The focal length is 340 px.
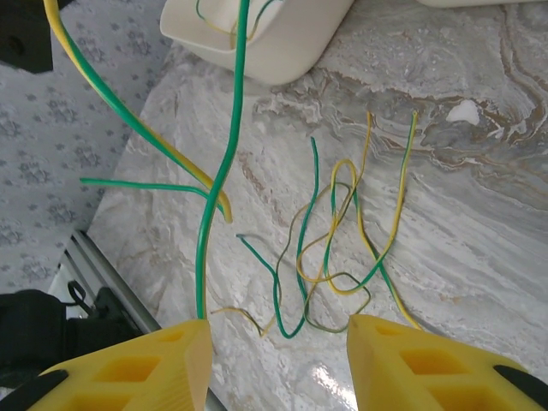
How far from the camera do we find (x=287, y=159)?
32.7 centimetres

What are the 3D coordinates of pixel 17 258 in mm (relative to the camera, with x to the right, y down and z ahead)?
(-456, 93, 586)

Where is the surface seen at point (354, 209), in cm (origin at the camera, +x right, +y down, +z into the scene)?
(6.3, 0.3, 26.5)

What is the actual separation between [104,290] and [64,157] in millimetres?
272

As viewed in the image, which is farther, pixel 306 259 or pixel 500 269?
pixel 306 259

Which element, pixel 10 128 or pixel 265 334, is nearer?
pixel 265 334

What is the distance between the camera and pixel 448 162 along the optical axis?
0.229 metres

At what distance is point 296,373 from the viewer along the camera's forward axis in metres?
0.255

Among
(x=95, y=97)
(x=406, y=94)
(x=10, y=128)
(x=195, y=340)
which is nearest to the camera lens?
(x=195, y=340)

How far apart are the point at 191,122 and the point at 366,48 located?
0.259m

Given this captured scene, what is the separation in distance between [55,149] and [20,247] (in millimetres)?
184

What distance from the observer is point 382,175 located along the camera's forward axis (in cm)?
25.8

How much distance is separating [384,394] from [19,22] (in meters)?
0.165

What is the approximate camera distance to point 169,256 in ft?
1.335

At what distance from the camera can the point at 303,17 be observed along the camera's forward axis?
290 mm

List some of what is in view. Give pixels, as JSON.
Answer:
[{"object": "yellow-green strand", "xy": [128, 120]}, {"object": "lifted green cable", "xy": [204, 257]}]

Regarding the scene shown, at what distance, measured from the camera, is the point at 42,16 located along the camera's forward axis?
128 mm

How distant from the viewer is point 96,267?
529 millimetres
